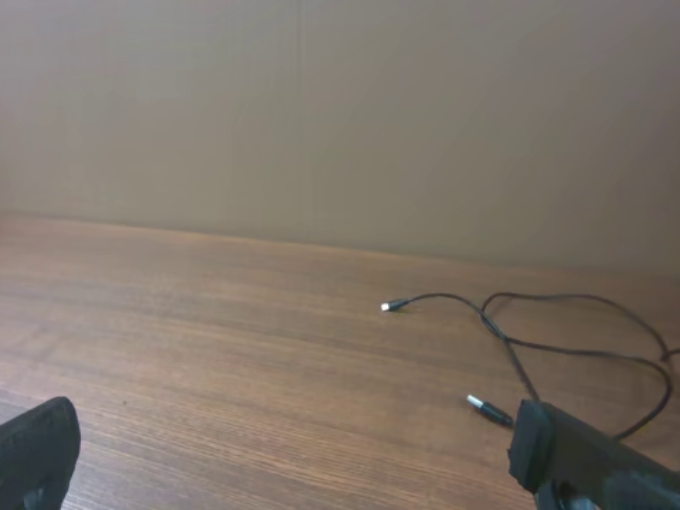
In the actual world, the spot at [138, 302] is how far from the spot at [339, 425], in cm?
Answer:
29.2 centimeters
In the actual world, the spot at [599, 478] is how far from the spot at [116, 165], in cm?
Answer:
76.6 centimeters
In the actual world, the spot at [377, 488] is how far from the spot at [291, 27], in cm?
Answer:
51.6 centimeters
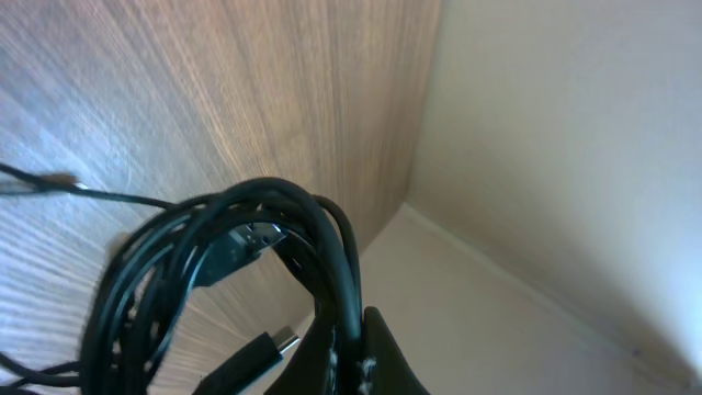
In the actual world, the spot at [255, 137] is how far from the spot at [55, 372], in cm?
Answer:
26.6 centimeters
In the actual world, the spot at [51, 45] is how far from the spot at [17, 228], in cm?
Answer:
11.5 centimeters
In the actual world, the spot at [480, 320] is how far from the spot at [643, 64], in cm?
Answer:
62.3 centimeters
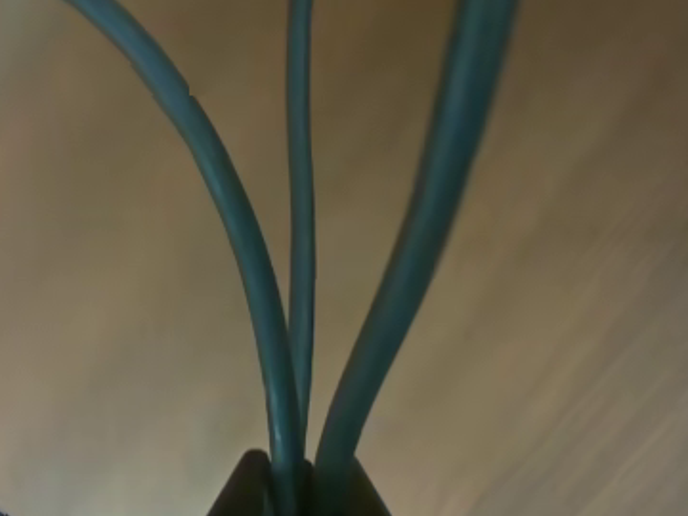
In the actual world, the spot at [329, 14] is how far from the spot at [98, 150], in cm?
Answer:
16.1 centimeters
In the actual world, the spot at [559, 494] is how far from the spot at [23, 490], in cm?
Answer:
27.3 centimeters
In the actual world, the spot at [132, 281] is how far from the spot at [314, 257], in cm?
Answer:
10.7 centimeters
